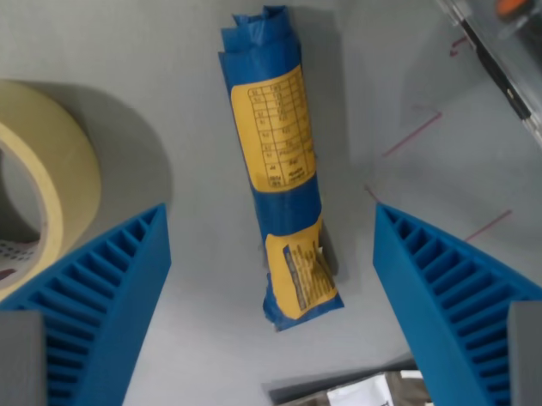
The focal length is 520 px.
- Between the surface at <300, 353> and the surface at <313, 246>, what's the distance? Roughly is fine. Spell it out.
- nine centimetres
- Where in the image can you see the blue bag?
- <279, 166>
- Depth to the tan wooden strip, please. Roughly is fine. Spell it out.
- can't see any tan wooden strip
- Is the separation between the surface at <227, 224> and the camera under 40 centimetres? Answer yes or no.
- yes
